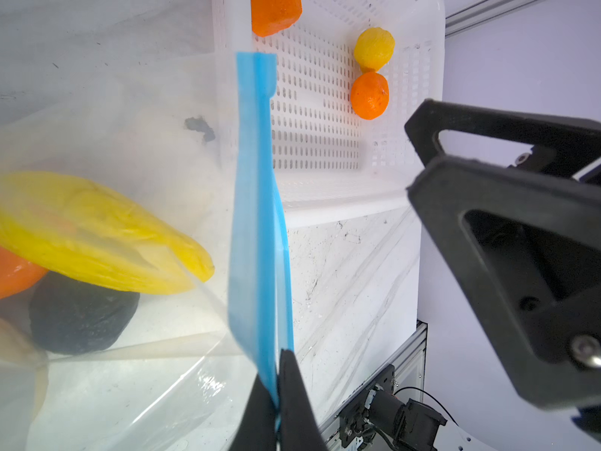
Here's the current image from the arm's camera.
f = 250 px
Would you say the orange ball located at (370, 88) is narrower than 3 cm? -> no
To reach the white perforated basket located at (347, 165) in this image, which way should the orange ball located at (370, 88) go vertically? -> down
